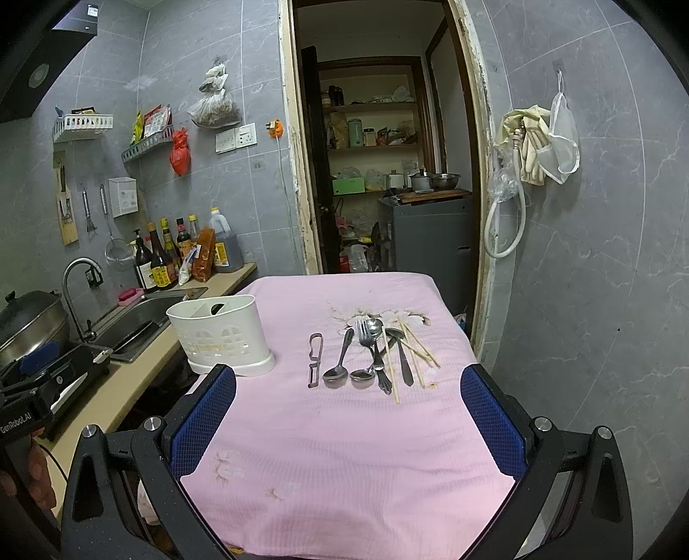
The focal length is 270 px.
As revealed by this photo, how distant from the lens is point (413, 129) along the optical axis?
74.70 inches

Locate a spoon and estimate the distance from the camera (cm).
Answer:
(339,369), 41.7 cm

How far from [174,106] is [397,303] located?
1189mm

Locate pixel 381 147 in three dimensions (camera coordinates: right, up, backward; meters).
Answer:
(0.287, 1.179, -1.936)

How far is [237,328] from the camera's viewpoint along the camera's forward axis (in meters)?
0.392

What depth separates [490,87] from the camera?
667 mm

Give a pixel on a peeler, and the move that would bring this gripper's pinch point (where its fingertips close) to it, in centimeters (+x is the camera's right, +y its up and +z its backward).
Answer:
[315,360], offset (-5.6, -8.5, -32.2)

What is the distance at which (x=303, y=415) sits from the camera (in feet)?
1.095

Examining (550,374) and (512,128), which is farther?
(550,374)

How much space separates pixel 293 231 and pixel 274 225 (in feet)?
0.255

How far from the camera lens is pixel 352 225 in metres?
2.181

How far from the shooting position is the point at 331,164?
2.095 metres

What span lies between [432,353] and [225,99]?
101.8 cm

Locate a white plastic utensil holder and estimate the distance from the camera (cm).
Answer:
[222,338], 39.3 cm

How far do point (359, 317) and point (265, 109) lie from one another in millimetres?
820

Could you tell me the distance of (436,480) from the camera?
0.714ft

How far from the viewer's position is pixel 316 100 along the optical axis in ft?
4.763

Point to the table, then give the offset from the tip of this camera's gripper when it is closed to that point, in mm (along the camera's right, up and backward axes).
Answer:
(345,452), offset (-2, -154, -140)

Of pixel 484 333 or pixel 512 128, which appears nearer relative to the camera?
pixel 512 128

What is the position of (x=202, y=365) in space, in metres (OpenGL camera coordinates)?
(-0.268, -0.139, -0.429)

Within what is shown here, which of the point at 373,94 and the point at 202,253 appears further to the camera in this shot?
the point at 373,94

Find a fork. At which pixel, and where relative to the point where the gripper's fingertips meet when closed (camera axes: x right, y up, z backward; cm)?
(373, 349), offset (4.6, -6.7, -32.8)
